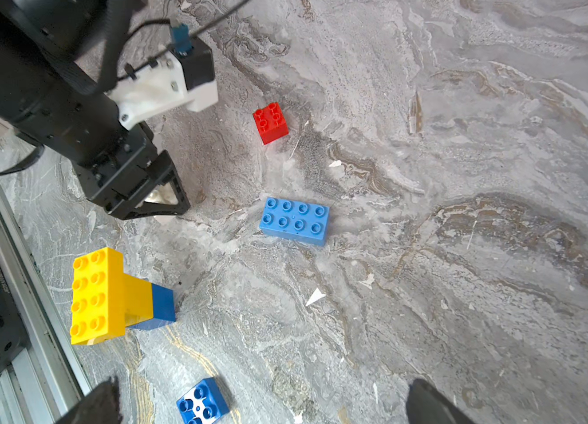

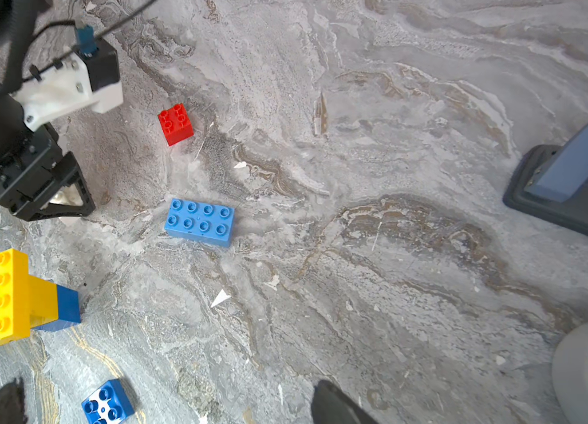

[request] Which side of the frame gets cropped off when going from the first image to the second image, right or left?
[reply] left
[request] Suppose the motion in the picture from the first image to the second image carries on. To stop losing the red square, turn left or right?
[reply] left
